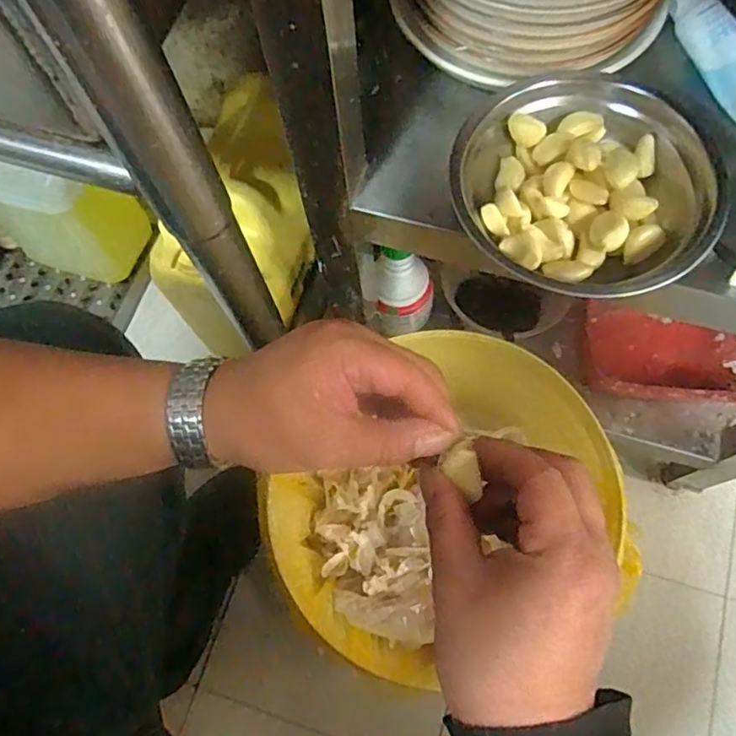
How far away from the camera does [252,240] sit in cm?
59.4

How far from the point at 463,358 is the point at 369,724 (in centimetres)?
47.9

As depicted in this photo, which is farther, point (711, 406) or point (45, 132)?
point (711, 406)

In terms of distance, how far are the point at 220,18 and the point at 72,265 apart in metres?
0.454

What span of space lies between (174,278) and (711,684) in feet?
2.556

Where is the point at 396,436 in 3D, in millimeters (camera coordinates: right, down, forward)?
(14, 34, 289)

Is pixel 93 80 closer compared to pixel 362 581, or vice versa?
pixel 93 80

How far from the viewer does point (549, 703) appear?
0.231 meters

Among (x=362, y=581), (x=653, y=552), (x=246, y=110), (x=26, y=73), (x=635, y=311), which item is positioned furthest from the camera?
(x=653, y=552)

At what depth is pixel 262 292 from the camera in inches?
17.79

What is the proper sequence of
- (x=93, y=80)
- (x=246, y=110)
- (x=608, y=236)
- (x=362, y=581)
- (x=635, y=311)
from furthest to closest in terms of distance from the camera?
1. (x=635, y=311)
2. (x=246, y=110)
3. (x=362, y=581)
4. (x=608, y=236)
5. (x=93, y=80)

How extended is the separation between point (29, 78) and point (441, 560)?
12.89 inches

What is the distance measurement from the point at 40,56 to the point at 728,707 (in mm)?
924

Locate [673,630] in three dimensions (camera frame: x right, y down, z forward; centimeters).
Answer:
(38.0, 32.6, 73.1)

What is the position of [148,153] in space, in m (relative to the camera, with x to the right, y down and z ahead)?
(-0.112, -0.110, 0.309)

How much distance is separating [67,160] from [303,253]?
0.301m

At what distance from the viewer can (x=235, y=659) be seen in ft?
2.495

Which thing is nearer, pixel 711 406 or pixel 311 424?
pixel 311 424

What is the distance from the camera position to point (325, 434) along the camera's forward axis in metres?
0.283

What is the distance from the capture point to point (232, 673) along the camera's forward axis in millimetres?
752

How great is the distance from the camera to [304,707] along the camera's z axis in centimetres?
73.4

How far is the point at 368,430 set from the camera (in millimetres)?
286

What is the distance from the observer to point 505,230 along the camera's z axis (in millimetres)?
384
